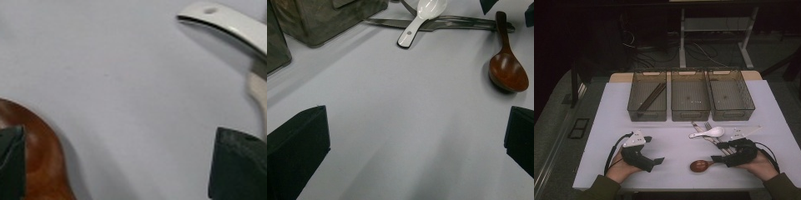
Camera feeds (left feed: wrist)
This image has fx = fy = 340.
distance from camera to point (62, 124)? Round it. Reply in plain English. The photo places point (62, 124) at a depth of 16 centimeters.
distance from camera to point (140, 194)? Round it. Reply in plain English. The photo places point (140, 194) at a depth of 14 centimeters.
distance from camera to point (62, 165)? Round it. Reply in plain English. The photo places point (62, 165) at a depth of 15 centimeters.
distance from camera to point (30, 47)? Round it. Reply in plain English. The photo places point (30, 47) at a depth of 20 centimeters.
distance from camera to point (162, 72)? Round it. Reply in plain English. The photo places point (162, 72) at a depth of 18 centimeters.
